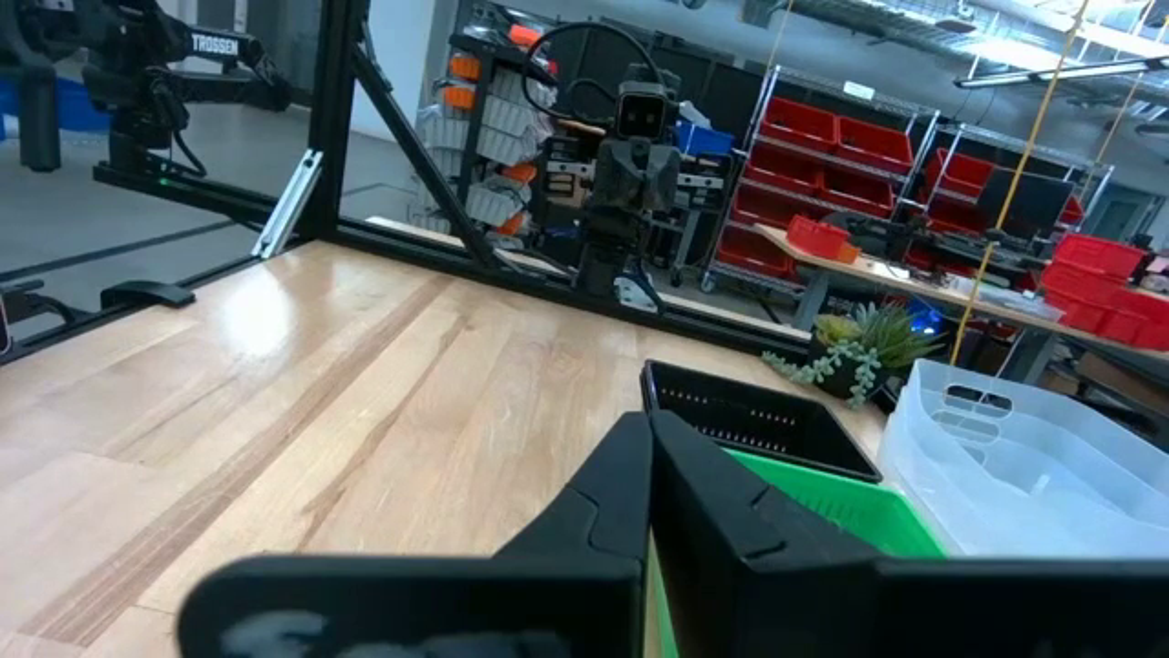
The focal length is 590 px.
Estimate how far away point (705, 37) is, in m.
4.226
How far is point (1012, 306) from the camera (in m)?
2.460
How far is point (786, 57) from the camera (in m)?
4.227
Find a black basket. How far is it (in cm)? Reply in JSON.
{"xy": [769, 423], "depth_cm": 47.9}
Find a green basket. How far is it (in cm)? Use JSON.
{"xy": [866, 509], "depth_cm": 35.5}
